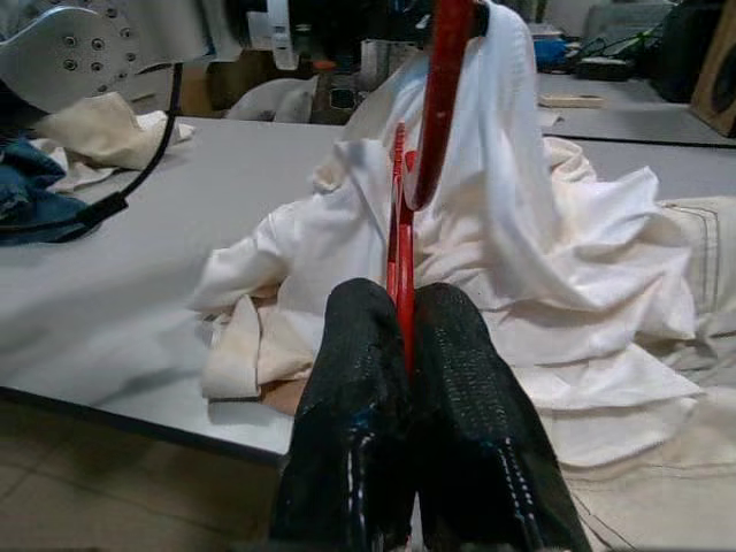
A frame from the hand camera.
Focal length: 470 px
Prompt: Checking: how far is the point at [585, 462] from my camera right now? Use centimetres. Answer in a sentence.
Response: In camera coordinates, the point at [585, 462] has a depth of 21.4cm.

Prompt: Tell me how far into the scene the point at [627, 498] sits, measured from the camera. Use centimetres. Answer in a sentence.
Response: The point at [627, 498] lies at roughly 20.9cm from the camera.

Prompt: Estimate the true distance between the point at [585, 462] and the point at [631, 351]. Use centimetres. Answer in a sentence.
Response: The segment joining the point at [585, 462] and the point at [631, 351] has a length of 6.6cm.

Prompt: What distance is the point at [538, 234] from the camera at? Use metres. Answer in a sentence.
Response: The camera sees the point at [538, 234] at a depth of 0.275m.

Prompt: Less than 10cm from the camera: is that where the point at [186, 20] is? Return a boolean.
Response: false

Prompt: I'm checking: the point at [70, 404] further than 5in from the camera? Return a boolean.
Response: true

